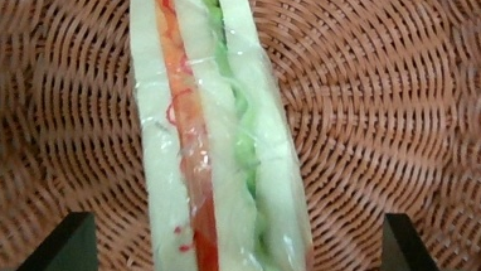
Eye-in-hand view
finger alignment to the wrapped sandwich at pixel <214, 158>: 0.009 m to the left, then 0.023 m up
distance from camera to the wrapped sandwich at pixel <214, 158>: 0.158 m
